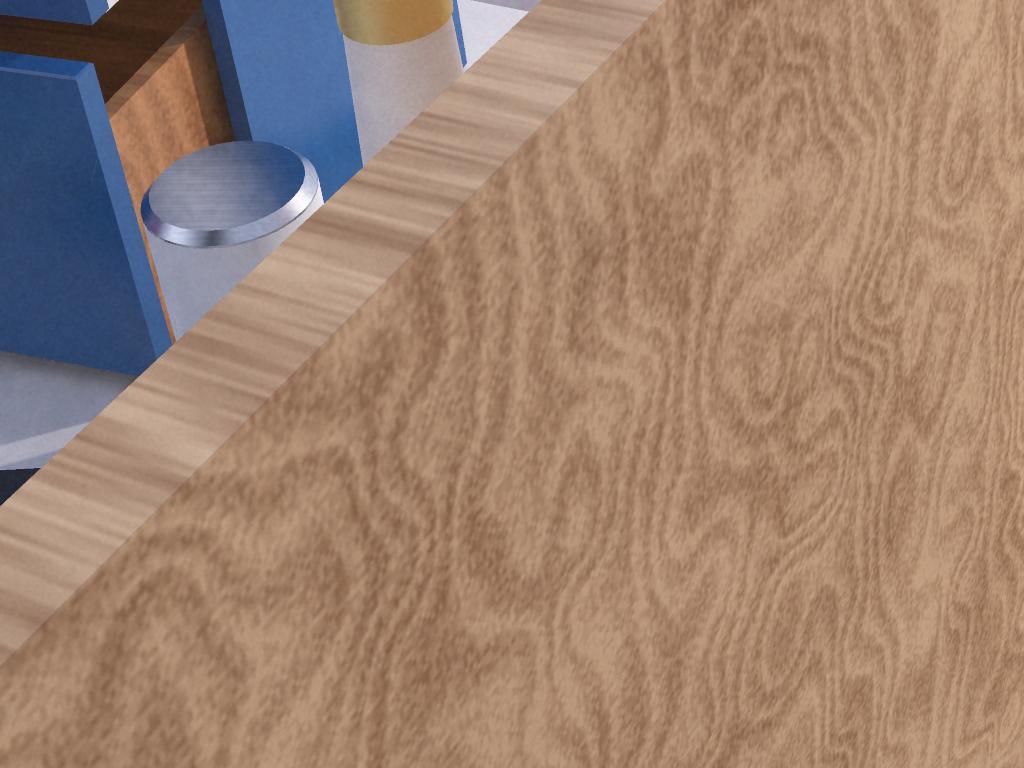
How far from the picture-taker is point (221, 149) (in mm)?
852

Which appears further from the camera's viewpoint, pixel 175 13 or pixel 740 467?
pixel 175 13

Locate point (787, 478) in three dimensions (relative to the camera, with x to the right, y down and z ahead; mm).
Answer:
(58, 20, 476)

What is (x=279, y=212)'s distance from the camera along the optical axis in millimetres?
816

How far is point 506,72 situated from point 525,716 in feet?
0.371

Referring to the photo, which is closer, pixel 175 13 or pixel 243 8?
pixel 243 8

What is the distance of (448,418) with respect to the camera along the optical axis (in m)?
0.350

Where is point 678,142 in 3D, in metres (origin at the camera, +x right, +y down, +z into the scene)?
(0.029, -0.042, 0.394)

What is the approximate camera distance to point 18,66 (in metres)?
0.854

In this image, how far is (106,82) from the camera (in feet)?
3.655

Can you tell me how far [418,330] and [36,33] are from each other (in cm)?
82.3

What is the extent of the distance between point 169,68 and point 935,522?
441 mm

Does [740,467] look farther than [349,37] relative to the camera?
No

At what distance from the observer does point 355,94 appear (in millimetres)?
591

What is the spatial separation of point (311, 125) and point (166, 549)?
702 mm

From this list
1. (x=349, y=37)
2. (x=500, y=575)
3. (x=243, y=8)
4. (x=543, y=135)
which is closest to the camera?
(x=543, y=135)

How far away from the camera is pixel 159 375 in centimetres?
31.4

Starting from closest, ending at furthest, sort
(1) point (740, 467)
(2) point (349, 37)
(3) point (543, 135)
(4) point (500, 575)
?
(3) point (543, 135), (4) point (500, 575), (1) point (740, 467), (2) point (349, 37)

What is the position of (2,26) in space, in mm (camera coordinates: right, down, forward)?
(-250, -176, 1119)

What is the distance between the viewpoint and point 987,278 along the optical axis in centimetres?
55.6

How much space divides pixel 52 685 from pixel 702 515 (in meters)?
0.186

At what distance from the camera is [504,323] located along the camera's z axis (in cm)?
35.7

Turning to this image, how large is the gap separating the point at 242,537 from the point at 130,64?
822 mm
